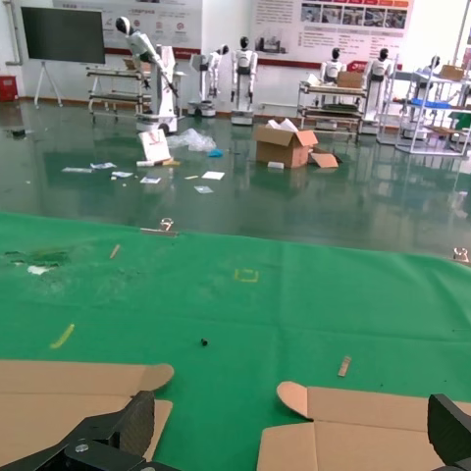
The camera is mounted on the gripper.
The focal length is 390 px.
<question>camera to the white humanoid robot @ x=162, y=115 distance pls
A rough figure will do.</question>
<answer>Depth: 523 cm.</answer>
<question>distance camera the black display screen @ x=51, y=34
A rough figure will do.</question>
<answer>Somewhere near 609 cm.</answer>
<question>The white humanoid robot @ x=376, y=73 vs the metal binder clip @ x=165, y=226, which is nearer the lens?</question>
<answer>The metal binder clip is nearer the lens.</answer>
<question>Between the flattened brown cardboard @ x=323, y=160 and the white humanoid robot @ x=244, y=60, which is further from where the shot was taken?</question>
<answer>The white humanoid robot, I'd say.</answer>
